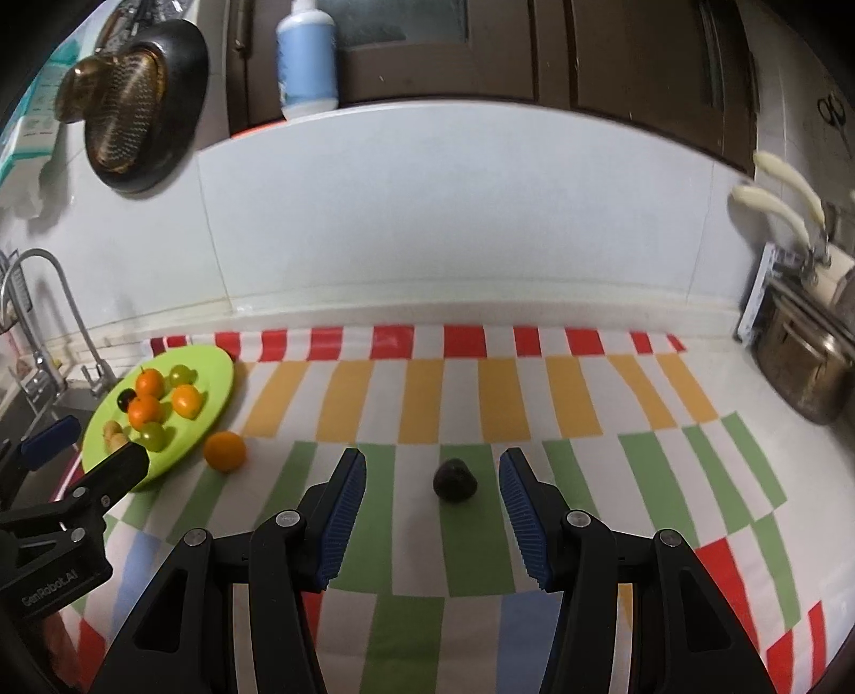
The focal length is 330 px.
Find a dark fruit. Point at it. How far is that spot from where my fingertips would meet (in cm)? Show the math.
Where the fingertips would meet: pixel (435, 458), depth ≈ 12.9 cm
Dark fruit: pixel (455, 479), depth ≈ 19.2 cm
Forward = object depth - fingertip depth = 19.2 - 12.9 = 6.3 cm
Right of the fingertips ≈ 1.2 cm
Down from the fingertips ≈ 3.2 cm
Total distance = √(forward² + right² + down²) = √(6.3² + 1.2² + 3.2²) = 7.2 cm
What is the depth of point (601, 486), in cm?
20.0
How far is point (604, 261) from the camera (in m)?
0.315
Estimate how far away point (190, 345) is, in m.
0.329
